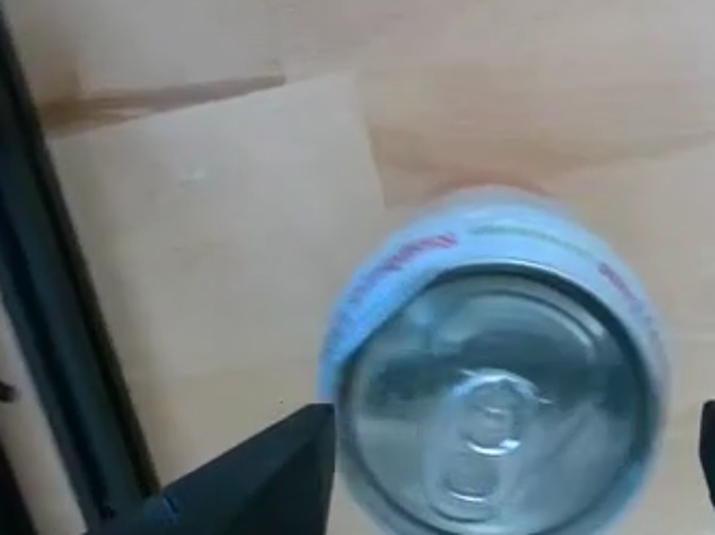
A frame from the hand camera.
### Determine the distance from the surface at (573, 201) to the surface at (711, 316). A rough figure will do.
6 cm

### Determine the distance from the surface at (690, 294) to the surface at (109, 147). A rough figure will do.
20 cm

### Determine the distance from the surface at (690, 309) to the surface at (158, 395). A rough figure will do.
19 cm

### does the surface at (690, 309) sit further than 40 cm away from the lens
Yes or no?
no

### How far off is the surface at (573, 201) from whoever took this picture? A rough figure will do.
22 cm

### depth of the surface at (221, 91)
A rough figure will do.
24 cm

